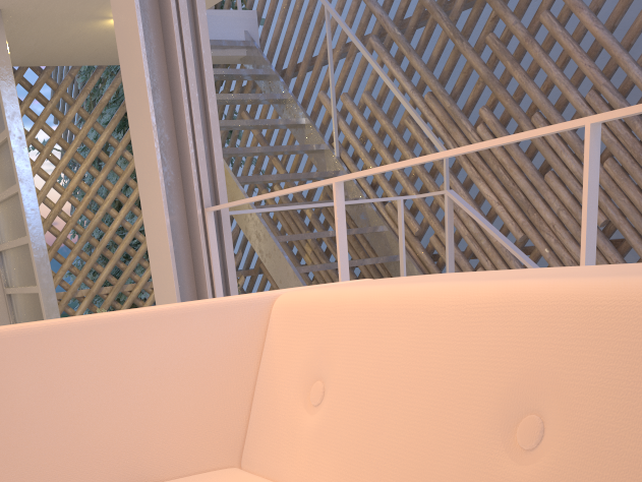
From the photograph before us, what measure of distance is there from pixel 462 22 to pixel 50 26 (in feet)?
10.1

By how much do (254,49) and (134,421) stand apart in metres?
3.56

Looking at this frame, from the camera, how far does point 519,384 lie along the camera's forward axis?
490 millimetres

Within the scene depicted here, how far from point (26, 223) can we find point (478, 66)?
1564mm

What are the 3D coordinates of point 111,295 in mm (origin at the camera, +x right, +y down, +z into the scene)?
(-963, 227, 4065)

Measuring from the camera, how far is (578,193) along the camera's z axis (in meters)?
2.84

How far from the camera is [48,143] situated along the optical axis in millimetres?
3989

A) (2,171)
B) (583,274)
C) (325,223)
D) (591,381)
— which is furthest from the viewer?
(325,223)

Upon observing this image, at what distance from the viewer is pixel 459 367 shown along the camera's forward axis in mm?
539

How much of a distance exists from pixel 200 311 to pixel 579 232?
2.26 m

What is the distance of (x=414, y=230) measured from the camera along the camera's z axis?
11.2 ft

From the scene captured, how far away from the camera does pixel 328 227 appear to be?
3980 millimetres

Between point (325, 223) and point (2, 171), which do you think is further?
point (325, 223)

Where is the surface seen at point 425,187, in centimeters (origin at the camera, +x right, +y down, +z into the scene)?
(38, -17, 346)

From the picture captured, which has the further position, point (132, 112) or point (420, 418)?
point (132, 112)

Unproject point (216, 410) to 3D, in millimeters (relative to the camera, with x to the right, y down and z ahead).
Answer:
(-93, 141, 758)

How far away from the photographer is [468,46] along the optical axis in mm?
3210

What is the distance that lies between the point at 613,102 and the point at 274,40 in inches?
71.5

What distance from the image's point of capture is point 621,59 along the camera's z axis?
8.98ft

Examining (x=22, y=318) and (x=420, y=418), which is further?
(x=22, y=318)

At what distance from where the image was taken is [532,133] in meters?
1.18

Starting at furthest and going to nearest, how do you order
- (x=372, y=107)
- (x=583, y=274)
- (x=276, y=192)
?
1. (x=372, y=107)
2. (x=276, y=192)
3. (x=583, y=274)
